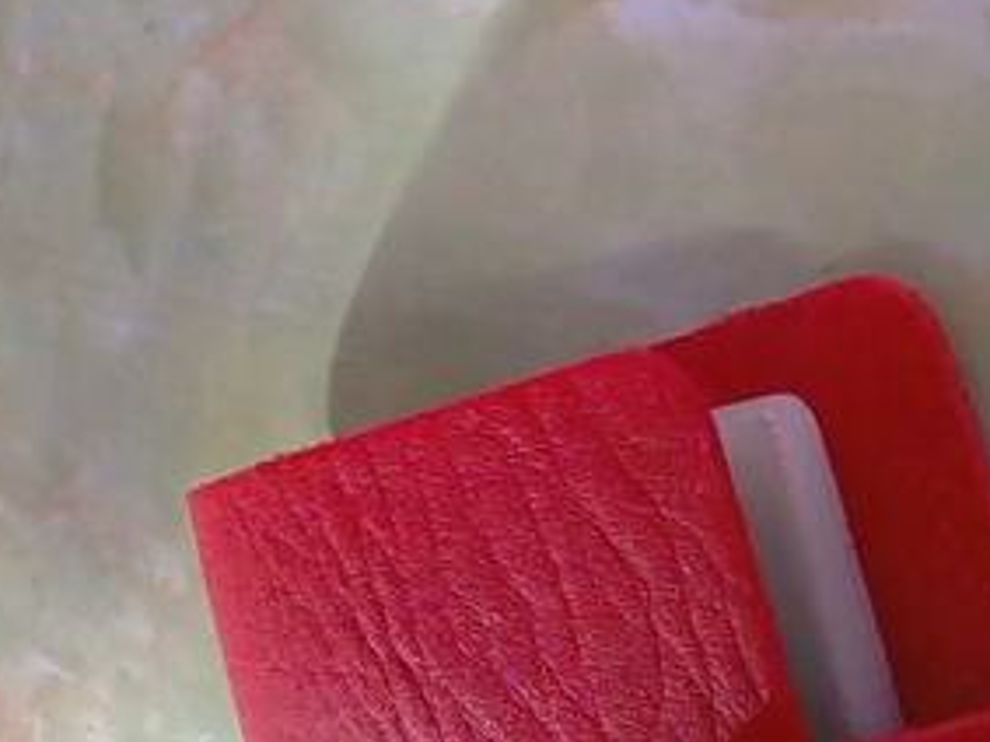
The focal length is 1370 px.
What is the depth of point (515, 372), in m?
0.124
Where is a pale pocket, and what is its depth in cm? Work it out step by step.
Location: (806, 558)
Endpoints: (759, 398), (861, 740)
Size in the image = √((861 - 759)² + (740 - 398)²) = 357 px
Real size ≈ 2.5 cm
Depth = focal length × real size / size in the image = 1370 × 2.5 / 357 = 9.6 cm
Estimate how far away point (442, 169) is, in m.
0.128
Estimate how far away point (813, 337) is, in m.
0.098
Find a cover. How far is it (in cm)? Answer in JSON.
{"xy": [481, 628], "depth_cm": 10.9}
